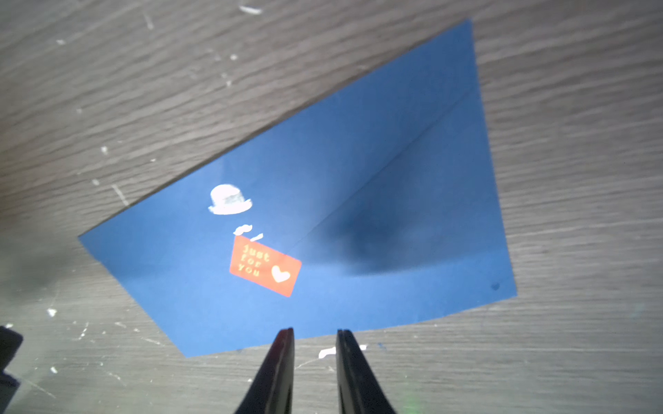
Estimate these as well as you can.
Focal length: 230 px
[request] Where along the depth axis is the red sticker at 265,266, counting from the camera? Roughly is fine.
[reply] around 127 mm
[request] Tell me how far into the scene the navy envelope at 376,161 sits, measured from the camera. Roughly is fine.
[reply] around 92 mm
[request] The red sticker at 265,266 and the surface at 131,379: distance? Roughly is fine.
[reply] around 216 mm
[request] Compare the surface at 404,315 with the surface at 256,329: which one is closer to the camera?
[reply] the surface at 404,315
[request] Could you estimate how far the surface at 477,30 is from the camera? Roughly is fine.
[reply] around 70 mm
[request] Depth to the surface at 282,121, please. Roughly is fine.
[reply] around 92 mm
[request] Measure the straight-line distance from the surface at 404,315 to the navy envelope at 376,161. Roughly is fine.
[reply] around 80 mm
[request] does the surface at 131,379 exceed 130 mm in distance from the camera
[reply] yes
